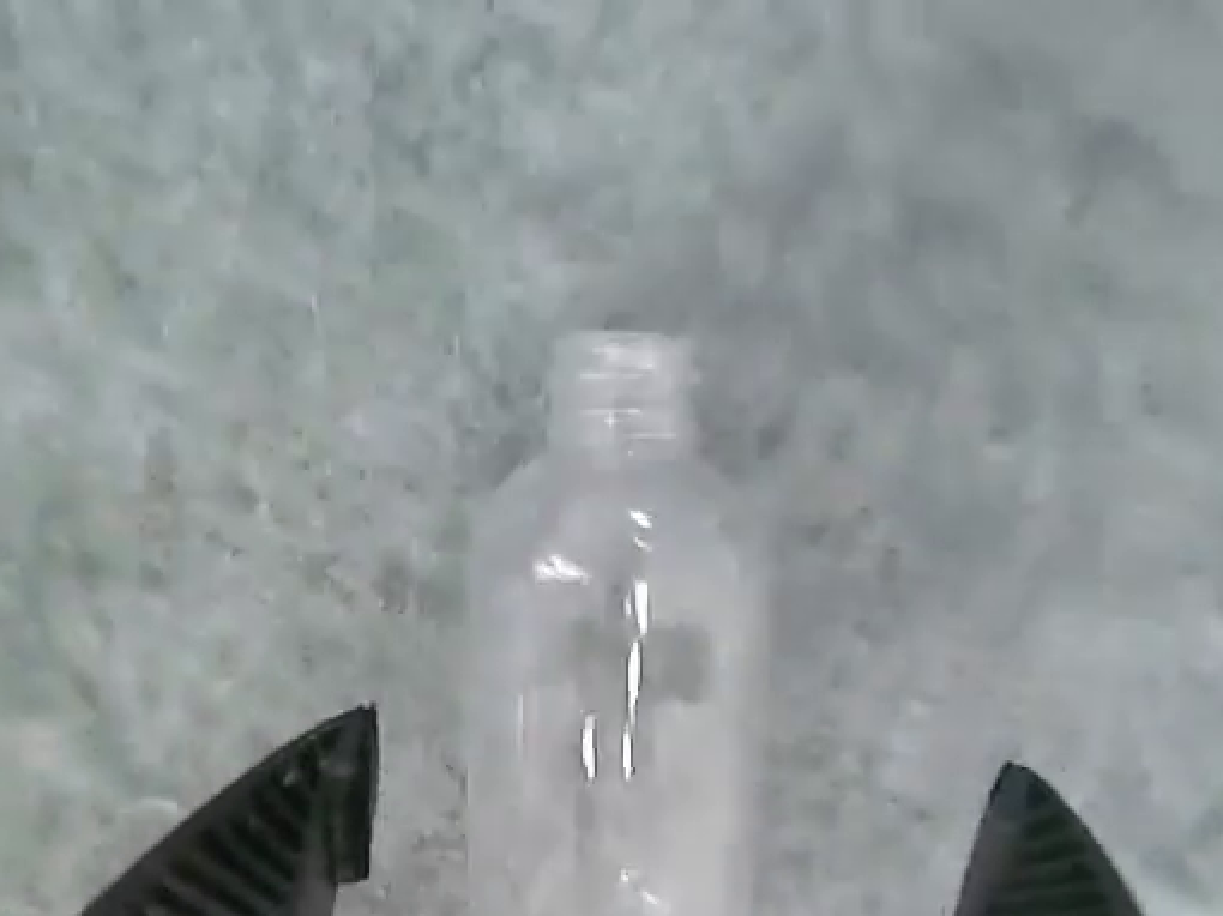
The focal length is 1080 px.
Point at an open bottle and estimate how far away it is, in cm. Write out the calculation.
Position in the image: (617, 696)
Edge pixels: (464, 736), (759, 749)
Apparent span = √((759 - 464)² + (749 - 736)²) = 295 px
Real span ≈ 5.1 cm
Distance = focal length · real span / apparent span = 1080 · 5.1 / 295 = 18.7 cm
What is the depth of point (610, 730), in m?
0.182
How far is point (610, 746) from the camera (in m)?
0.183
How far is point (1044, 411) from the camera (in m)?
0.178
